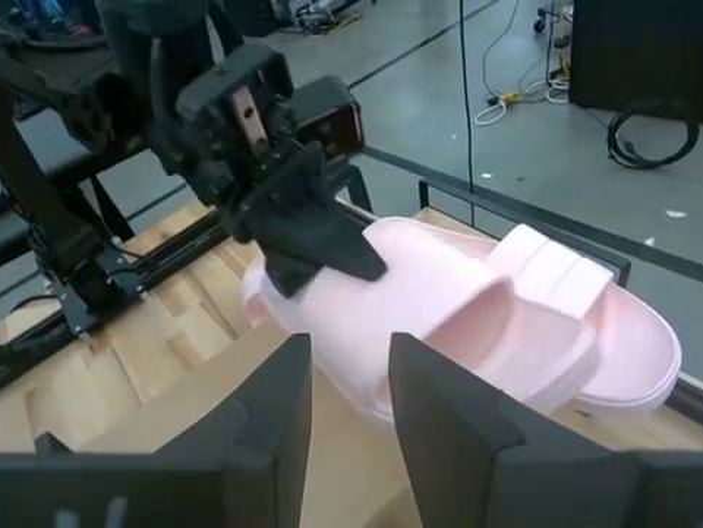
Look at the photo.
What depth does the camera see point (700, 204) at? 1.80 metres
From the viewpoint of this shot, is point (54, 392) under 0.5 metres away? no
Say the depth of point (264, 211). 0.25 metres
Please report the distance between the lens and point (422, 160). 2.50 metres
What's the distance from my viewpoint to point (298, 426)? 0.07 metres
